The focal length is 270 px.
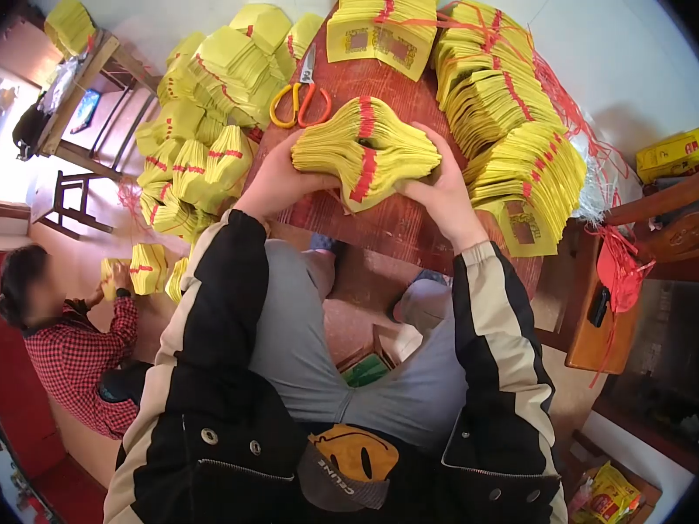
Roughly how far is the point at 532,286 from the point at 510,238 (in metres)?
0.125

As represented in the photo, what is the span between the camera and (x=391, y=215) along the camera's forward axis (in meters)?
0.452

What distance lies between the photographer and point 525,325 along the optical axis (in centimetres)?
27.8

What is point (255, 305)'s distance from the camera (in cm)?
33.7

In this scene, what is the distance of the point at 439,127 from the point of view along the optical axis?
44.9 centimetres

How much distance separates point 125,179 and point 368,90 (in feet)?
3.845

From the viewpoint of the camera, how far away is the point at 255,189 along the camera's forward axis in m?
0.339

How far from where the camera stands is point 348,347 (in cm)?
91.7

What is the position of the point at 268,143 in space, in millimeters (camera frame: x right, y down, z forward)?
(-147, -217, 438)

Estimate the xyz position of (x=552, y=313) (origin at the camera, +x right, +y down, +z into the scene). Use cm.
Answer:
(91.9, 22.8, 93.9)

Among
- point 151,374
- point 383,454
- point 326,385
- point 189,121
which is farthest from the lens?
point 189,121

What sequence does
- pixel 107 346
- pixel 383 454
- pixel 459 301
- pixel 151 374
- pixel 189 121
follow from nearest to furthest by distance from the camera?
1. pixel 151 374
2. pixel 383 454
3. pixel 459 301
4. pixel 107 346
5. pixel 189 121

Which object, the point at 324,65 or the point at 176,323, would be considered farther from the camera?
the point at 324,65

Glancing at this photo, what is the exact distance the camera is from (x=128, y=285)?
31.40 inches

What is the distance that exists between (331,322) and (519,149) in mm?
780

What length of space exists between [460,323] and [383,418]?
0.721 feet

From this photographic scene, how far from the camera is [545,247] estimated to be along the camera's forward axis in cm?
34.9

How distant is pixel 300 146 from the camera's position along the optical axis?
31.7 centimetres

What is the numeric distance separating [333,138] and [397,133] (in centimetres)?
8.3

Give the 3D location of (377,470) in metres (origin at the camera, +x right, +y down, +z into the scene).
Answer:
(0.034, 0.240, 0.239)

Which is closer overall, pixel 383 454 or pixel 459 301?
pixel 383 454

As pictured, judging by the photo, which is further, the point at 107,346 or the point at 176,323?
the point at 107,346

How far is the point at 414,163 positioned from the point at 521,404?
1.061 feet
